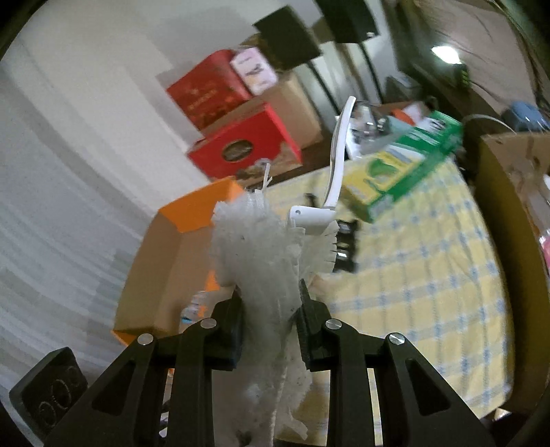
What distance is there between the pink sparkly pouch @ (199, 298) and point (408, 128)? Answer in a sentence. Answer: This image doesn't seem to have a pink sparkly pouch in it.
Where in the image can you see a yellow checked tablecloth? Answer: (430, 275)
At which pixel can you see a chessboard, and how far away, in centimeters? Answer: I can't spot any chessboard.
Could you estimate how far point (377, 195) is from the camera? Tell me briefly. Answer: Approximately 22.7 centimetres.
